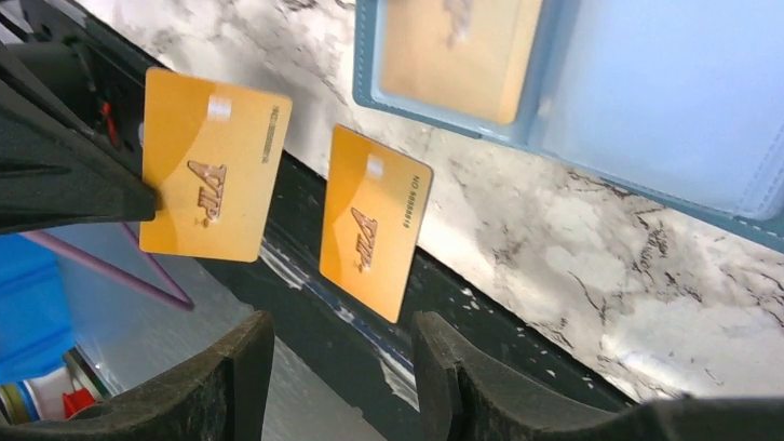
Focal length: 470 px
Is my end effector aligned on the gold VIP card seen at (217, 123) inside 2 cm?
no
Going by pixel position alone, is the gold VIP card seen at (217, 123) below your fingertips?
no
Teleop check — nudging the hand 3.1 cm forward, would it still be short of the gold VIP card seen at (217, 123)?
yes
